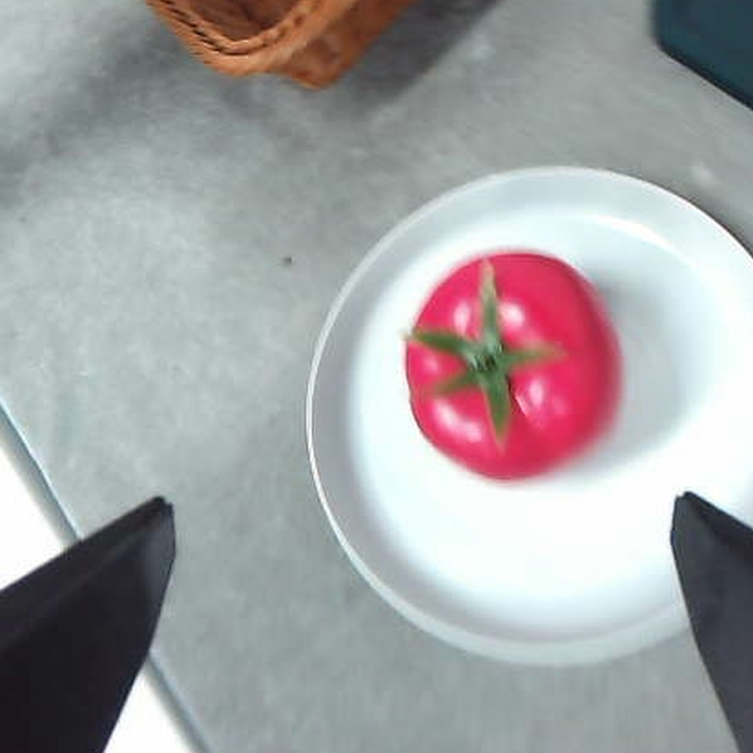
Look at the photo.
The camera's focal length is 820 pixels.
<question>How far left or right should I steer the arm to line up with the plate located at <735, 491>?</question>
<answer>Estimate: 11 centimetres right.</answer>
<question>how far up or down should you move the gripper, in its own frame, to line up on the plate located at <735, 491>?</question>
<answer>It's 9 centimetres down.</answer>
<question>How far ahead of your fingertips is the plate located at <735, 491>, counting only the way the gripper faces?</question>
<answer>The plate located at <735, 491> is 14 centimetres ahead.</answer>
